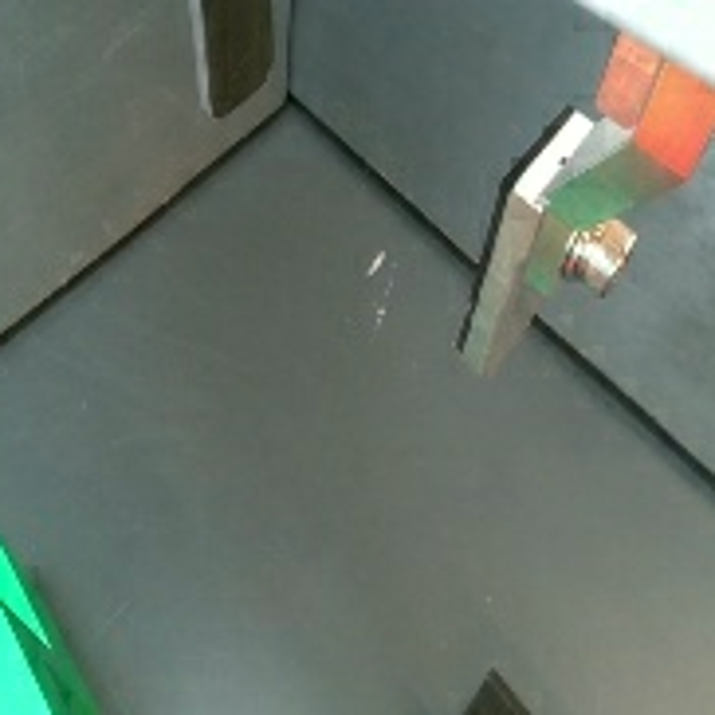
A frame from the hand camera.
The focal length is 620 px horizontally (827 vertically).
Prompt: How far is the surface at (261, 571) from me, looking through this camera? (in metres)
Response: 0.292 metres

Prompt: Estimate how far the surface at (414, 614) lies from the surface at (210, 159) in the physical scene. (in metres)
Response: 0.246 metres

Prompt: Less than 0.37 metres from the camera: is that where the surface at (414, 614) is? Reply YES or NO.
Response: YES

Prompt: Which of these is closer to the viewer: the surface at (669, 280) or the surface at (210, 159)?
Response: the surface at (669, 280)

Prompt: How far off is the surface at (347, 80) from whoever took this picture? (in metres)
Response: 0.401 metres

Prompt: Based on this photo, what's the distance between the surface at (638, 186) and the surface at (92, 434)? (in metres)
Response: 0.287 metres

